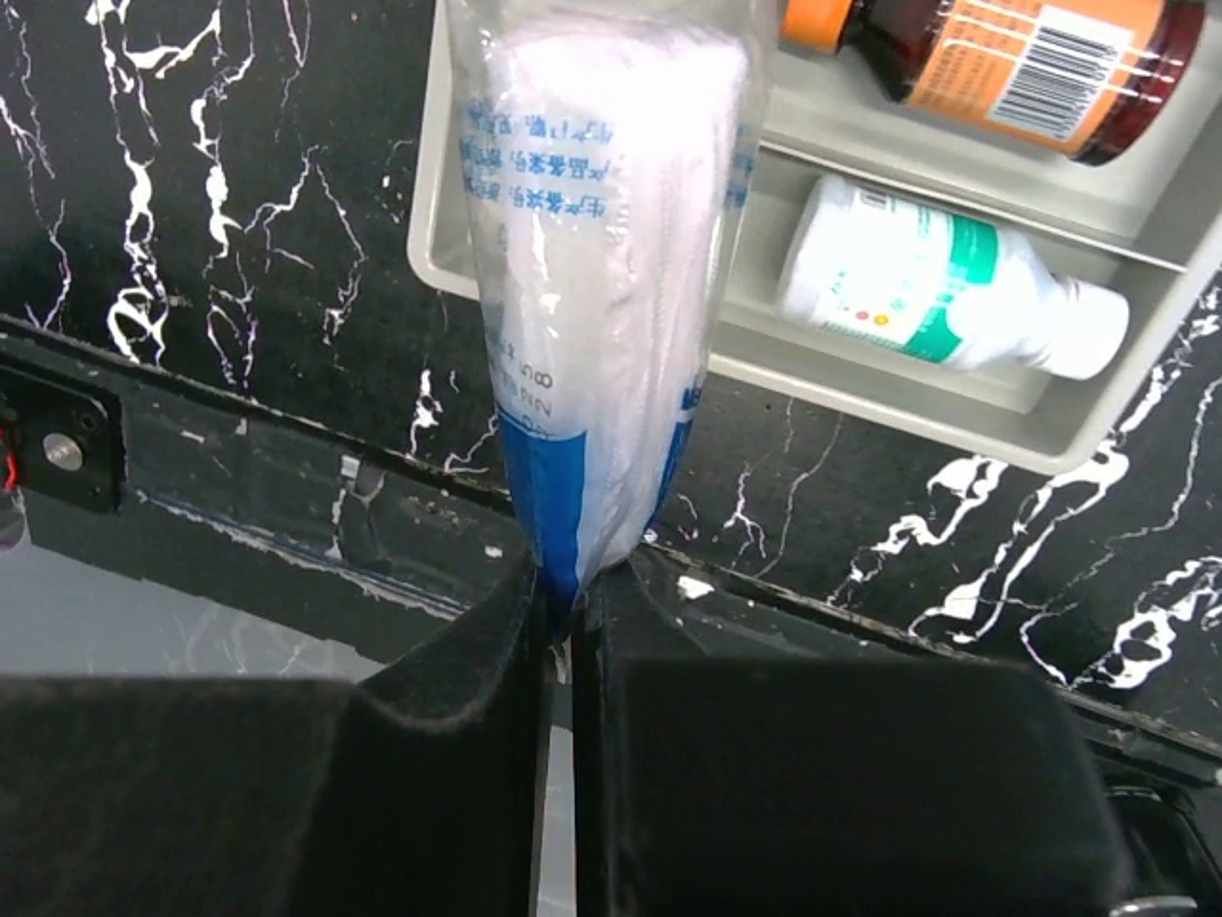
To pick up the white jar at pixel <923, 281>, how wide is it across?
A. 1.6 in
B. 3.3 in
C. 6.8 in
A
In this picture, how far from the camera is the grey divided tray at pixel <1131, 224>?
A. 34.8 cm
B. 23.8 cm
B
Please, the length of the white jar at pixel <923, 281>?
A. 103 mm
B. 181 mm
A
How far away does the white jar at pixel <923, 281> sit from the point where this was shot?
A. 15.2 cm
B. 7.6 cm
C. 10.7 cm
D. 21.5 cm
D
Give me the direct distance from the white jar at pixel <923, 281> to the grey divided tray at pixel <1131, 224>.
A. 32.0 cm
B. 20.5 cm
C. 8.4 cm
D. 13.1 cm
C
